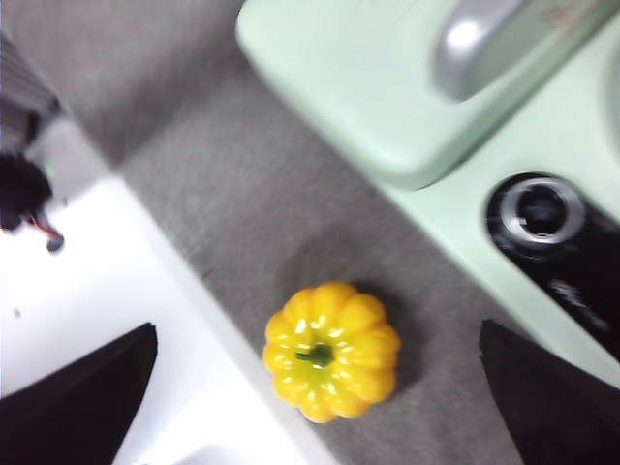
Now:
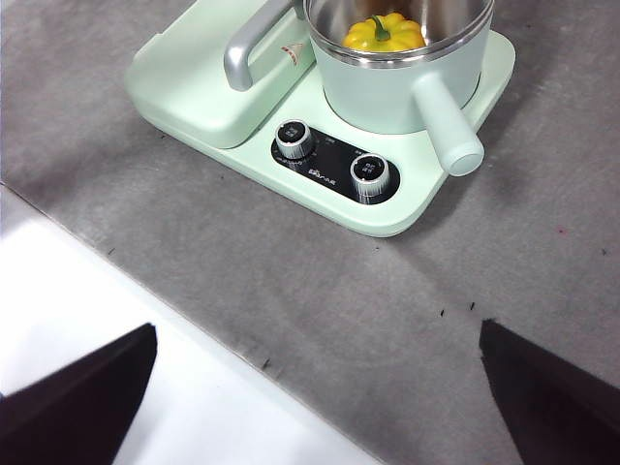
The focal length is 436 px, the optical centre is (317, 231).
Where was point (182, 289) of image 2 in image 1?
hidden
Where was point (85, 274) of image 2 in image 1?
[172, 298]
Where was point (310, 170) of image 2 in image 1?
[552, 282]
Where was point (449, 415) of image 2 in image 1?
out of view
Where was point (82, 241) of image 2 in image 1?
[171, 244]
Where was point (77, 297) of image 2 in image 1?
[160, 329]
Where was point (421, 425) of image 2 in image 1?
out of view
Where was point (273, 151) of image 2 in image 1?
[485, 223]
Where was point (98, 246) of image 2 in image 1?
[190, 260]
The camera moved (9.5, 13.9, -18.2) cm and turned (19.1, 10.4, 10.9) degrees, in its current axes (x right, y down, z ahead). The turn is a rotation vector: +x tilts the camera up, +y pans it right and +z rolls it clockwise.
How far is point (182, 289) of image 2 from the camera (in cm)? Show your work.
Same point in image 1: hidden, so can't triangulate
Depth by eye ≈ 43.4 cm
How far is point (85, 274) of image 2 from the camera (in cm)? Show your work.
Same point in image 1: (172, 298)
Lens distortion: small
Without the rotation = (172, 298) rotated by (-19.1, -10.4, -10.9) degrees = (85, 518)
Disparity in y = 518 − 274 = 244 px
Pixels from centre = 518 − 231 = 287 px
Depth = (focal length × move down − pixels from centre × move ahead) / disparity = (436 × 13.9 − 287 × (-18.2)) / 244 = (6060.4 − (-5223.4)) / 244 = 11283.8 / 244 = 46.2 cm
